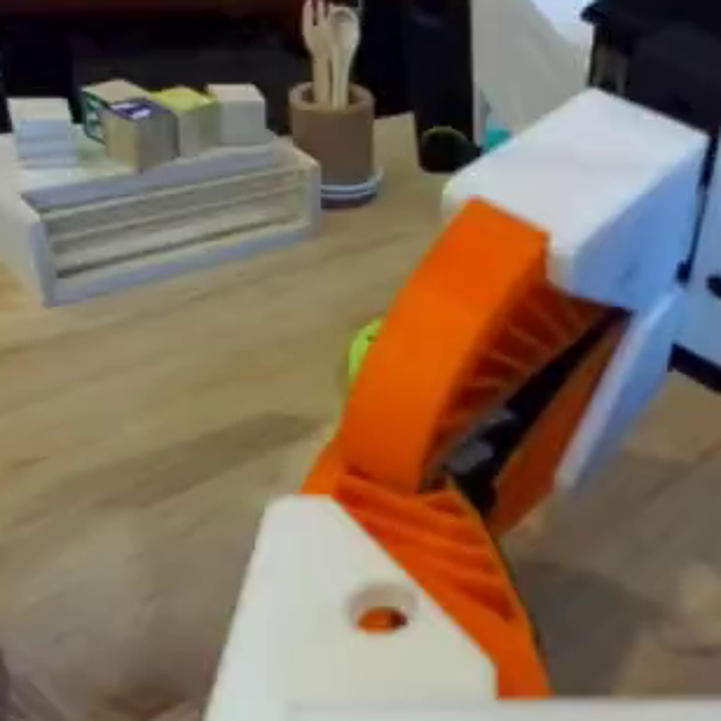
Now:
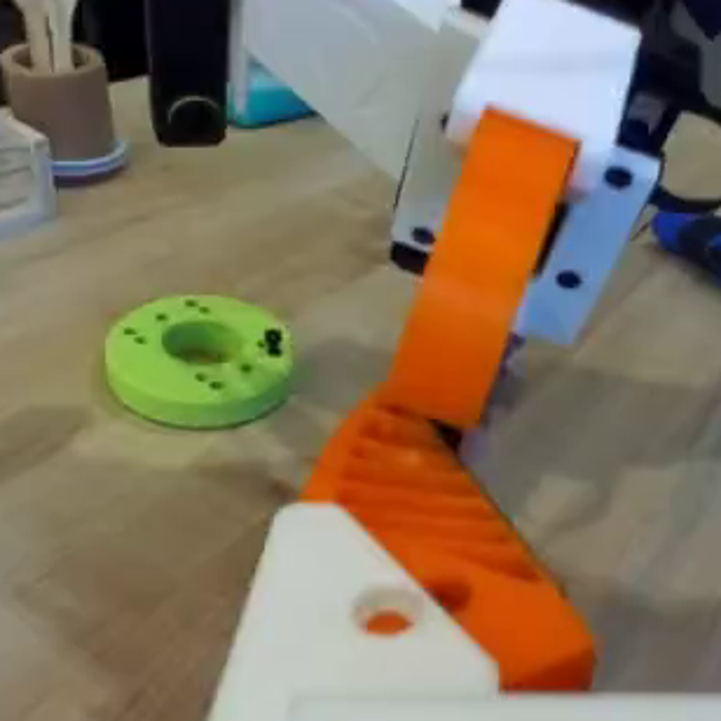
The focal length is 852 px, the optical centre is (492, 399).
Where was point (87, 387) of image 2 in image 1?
[331, 384]
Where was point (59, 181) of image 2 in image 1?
[326, 202]
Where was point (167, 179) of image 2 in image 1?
[413, 206]
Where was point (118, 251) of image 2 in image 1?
[366, 268]
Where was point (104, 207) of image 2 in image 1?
[357, 228]
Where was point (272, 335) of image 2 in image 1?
hidden
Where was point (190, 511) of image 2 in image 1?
hidden
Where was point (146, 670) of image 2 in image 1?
hidden
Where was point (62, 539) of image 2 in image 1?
hidden
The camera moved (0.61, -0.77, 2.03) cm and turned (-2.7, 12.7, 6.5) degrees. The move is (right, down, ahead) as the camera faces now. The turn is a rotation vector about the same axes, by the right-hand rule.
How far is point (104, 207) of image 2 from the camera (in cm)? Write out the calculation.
Match in image 1: (357, 228)
Lens distortion: small
Without the rotation = (357, 228) rotated by (2.7, -12.7, -6.5) degrees = (128, 202)
Parallax in x = 128 - 104 = 24 px
Pixels from centre = 128 - 492 = -364 px
Depth = (focal length * move right - pixels from centre * move ahead) / parallax = (852 * 0.61 - (-364) * 2.03) / 24 = (519.72 - (-738.92)) / 24 = 1258.64 / 24 = 52.4 cm
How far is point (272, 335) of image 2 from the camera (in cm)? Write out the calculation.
Match in image 1: hidden, so can't triangulate
Depth by eye: about 42.3 cm
